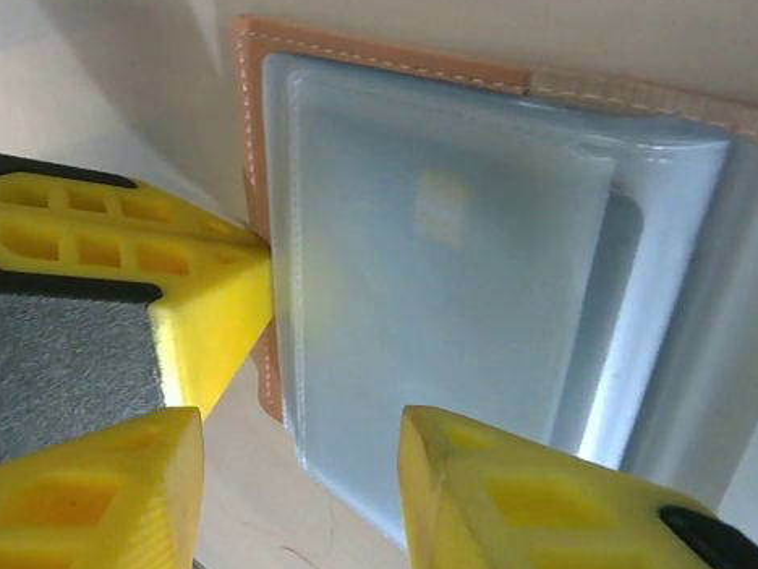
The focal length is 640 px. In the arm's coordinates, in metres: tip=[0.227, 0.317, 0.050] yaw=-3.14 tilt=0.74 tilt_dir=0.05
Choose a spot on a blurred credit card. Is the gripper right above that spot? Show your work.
Blurred credit card: pixel (442, 229)
Spot straight below the gripper: (393, 360)
Offset right in the image ~ 0.006 m
Offset up in the image ~ 0.028 m
Image right, in the arm's axes = (cos(yaw), sin(yaw)) = (cos(-3.14), sin(-3.14)) = (-1.000, -0.002)
Image up, in the arm's axes = (-sin(yaw), cos(yaw)) = (0.002, -1.000)
Move = offset right * image right + offset up * image up = 0.006 * (-1.000, -0.002) + 0.028 * (0.002, -1.000) = (-0.006, -0.028) m
New position = tip + move = (0.227, 0.317) + (-0.006, -0.028) = (0.221, 0.289) m
Length of the move = sqrt((-0.006)**2 + (-0.028)**2) = 0.029 m
Lined up (within 0.02 m)? 0.029 >= 0.02, so no
